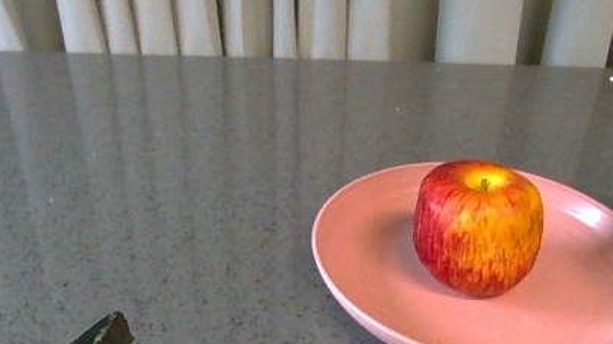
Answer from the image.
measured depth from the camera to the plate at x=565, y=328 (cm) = 31.8
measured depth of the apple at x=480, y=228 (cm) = 30.4
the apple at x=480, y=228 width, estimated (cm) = 6.6
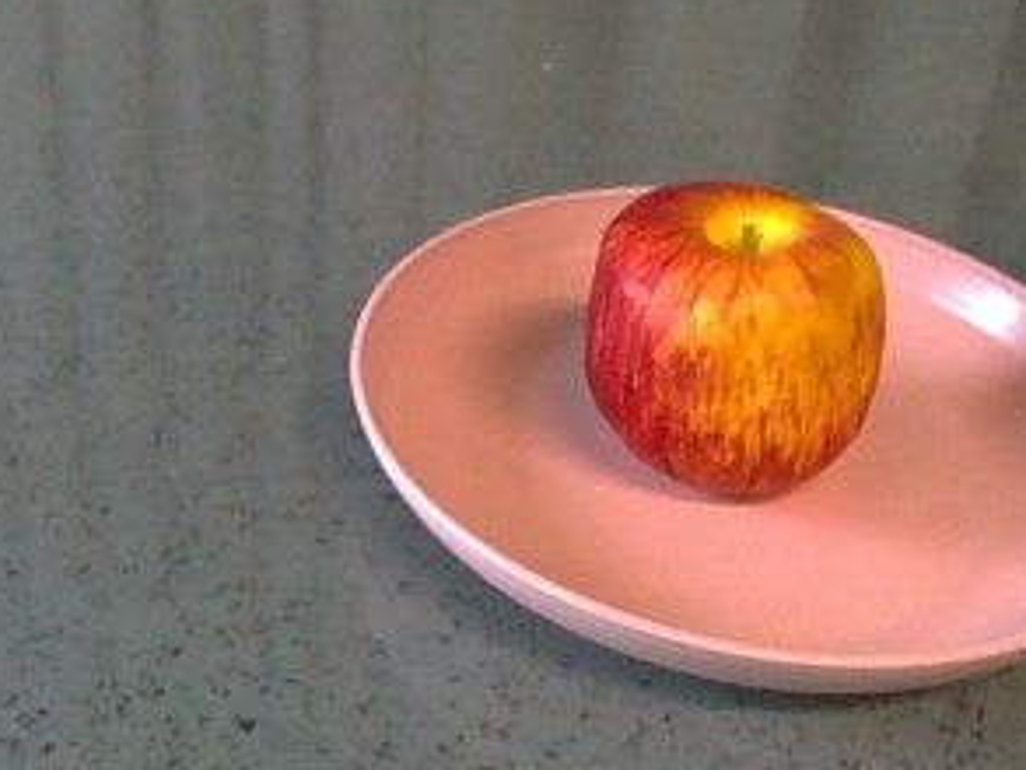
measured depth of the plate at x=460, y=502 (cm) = 32.4
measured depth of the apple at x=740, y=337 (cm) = 30.4
